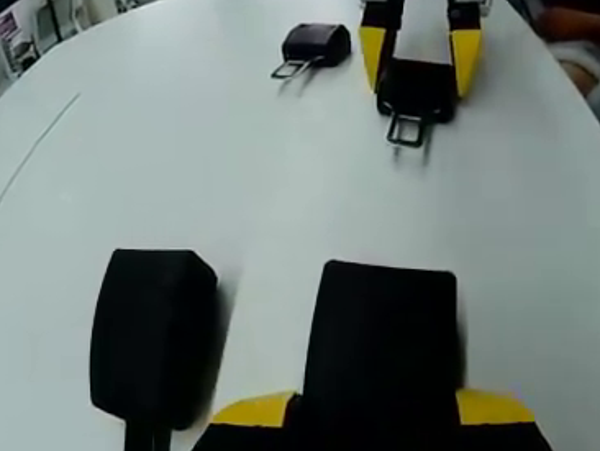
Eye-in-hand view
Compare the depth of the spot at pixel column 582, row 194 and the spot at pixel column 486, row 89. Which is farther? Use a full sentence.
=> Between the spot at pixel column 582, row 194 and the spot at pixel column 486, row 89, the one lying at greater depth is the spot at pixel column 486, row 89.
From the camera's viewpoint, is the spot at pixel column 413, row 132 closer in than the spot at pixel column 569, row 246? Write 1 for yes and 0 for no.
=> 0
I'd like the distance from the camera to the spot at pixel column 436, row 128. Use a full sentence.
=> From the viewpoint of this photo, the spot at pixel column 436, row 128 is 19.9 cm away.
